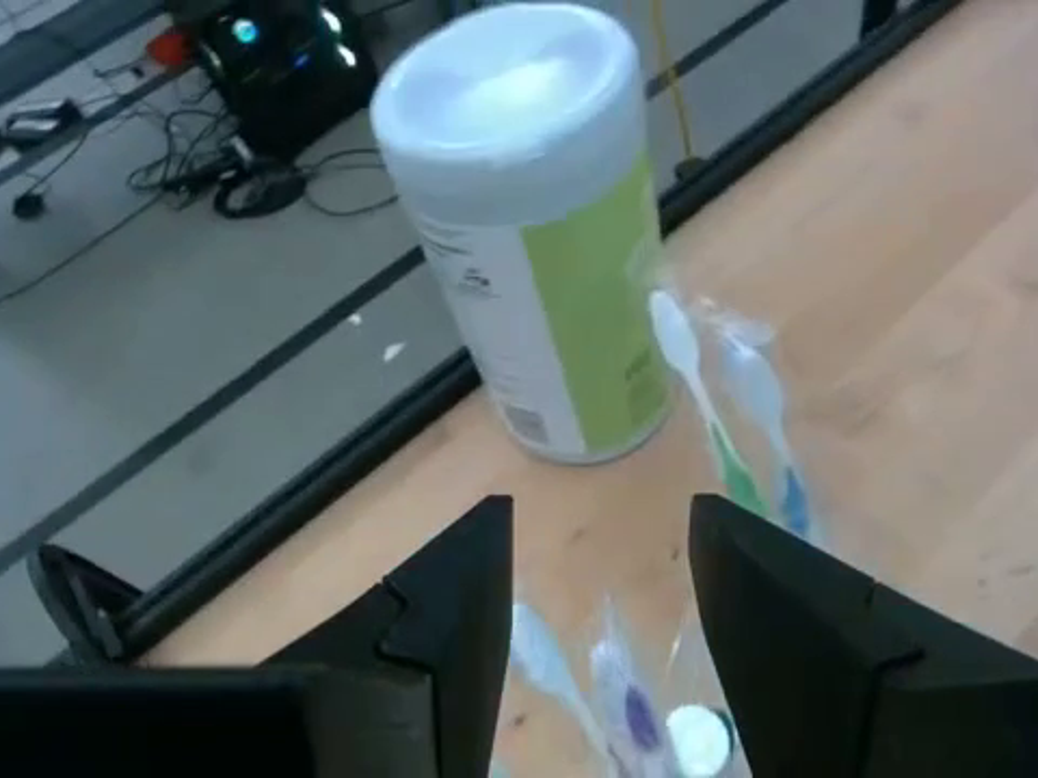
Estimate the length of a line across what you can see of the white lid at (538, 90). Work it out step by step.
True span ≈ 10.0 cm
Edge pixels: (373, 110), (639, 78)
Span in the image = sqrt((639 - 373)^2 + (110 - 78)^2) = 268 px
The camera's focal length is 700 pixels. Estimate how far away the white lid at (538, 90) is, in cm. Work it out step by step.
Depth = focal length * true span / span in the image = 700 * 10.0 / 268 = 26.1 cm
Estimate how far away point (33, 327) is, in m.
2.138
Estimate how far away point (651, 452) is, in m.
0.398
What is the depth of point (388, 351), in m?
1.724
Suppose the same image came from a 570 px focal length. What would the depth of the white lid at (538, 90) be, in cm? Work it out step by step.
Depth = focal length * true span / span in the image = 570 * 10.0 / 268 = 21.3 cm
